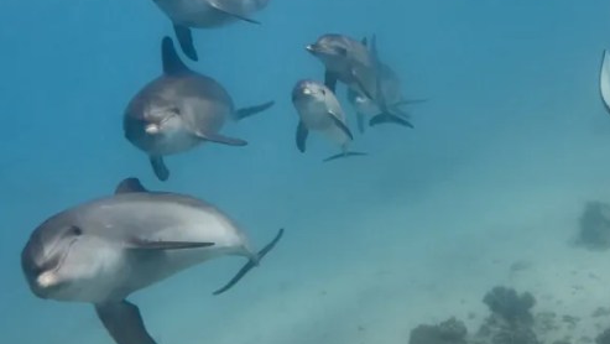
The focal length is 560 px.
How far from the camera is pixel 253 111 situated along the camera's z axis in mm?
6453

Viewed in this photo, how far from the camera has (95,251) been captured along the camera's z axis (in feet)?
10.8

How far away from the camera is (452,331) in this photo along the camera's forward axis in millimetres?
8607

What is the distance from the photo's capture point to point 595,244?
12542 mm

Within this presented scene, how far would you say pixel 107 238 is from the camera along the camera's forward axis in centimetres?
342

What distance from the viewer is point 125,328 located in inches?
146

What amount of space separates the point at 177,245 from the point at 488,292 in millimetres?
9040

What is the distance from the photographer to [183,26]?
6.60 metres

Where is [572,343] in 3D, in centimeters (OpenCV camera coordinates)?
(408, 262, 798)

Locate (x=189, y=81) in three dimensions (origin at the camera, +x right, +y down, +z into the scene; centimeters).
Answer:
(-107, -89, 560)

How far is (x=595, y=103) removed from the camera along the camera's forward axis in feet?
110

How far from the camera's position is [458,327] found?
8.70 metres

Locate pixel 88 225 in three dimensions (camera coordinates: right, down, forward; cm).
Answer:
(-120, 30, 342)
